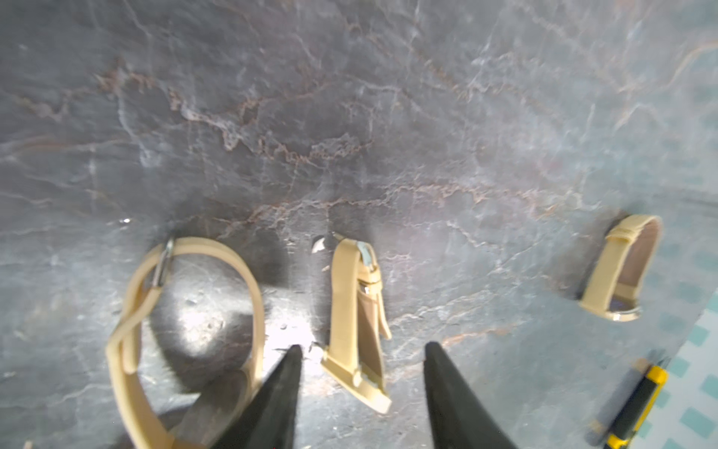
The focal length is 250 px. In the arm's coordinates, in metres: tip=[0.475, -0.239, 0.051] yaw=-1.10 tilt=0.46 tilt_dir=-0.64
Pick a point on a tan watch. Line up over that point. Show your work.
Tan watch: at (604, 301)
Where the gripper would land: (355, 346)
Error right in the image ≈ 0.213 m
Error up in the image ≈ -0.039 m, after correcting for the viewing angle (in raw pixels, the point is above the landing spot)
Image right, in the arm's axes = (cos(yaw), sin(yaw)) = (cos(-1.10), sin(-1.10)) = (0.454, -0.891)
Image up, in the arm's axes = (-sin(yaw), cos(yaw)) = (0.891, 0.454)
Move = error right × image right + error up × image up = 0.213 × (0.454, -0.891) + (-0.039) × (0.891, 0.454) = (0.062, -0.207) m
Target = tip + move = (0.475, -0.239) + (0.062, -0.207) = (0.537, -0.446) m
Distance to move = √(0.062² + (-0.207)²) = 0.216 m
Lined up already (within 0.02 m)? 0.216 ≥ 0.02, so no
